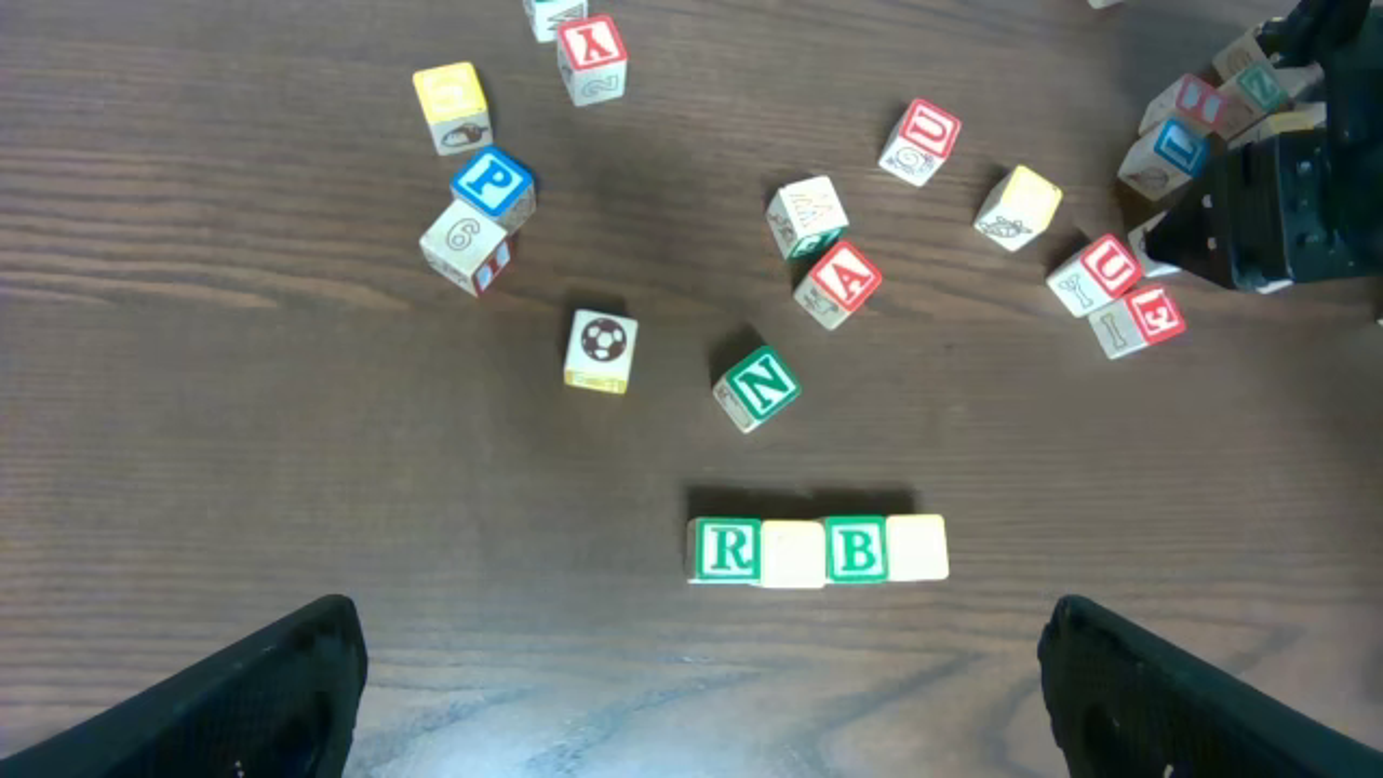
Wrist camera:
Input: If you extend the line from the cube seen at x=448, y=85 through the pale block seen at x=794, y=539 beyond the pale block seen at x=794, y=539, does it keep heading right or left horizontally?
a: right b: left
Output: a
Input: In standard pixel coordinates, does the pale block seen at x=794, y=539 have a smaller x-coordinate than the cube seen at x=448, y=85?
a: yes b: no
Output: b
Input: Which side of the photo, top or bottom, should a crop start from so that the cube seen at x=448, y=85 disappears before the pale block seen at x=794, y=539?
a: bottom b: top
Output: b
